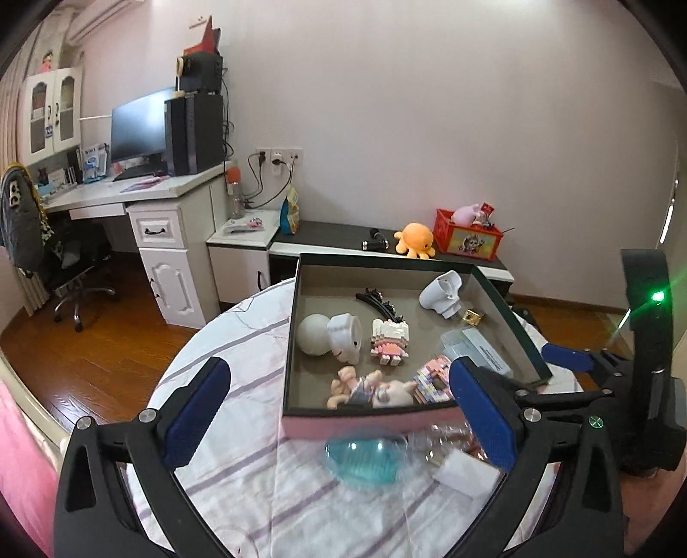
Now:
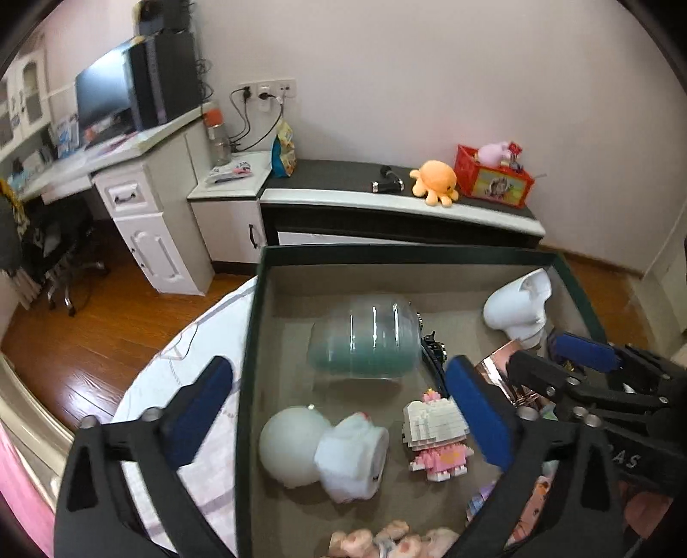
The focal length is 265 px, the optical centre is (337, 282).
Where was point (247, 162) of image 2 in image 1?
[259, 218]
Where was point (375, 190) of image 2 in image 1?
[364, 248]
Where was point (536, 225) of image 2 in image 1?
[504, 272]
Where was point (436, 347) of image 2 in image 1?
[389, 307]
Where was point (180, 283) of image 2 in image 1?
[190, 316]
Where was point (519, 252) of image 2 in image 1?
[442, 264]
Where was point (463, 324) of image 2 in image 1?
[408, 304]
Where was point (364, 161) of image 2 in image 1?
[357, 224]
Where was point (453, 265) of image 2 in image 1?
[400, 270]
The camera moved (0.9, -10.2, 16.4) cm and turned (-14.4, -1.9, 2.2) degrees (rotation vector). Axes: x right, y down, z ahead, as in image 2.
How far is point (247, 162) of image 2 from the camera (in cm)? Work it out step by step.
In image 1: (259, 218)
Lens distortion: too large to triangulate
Depth: about 96.2 cm
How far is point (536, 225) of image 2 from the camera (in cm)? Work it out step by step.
In image 1: (504, 272)
Lens distortion: too large to triangulate
Depth: about 88.2 cm
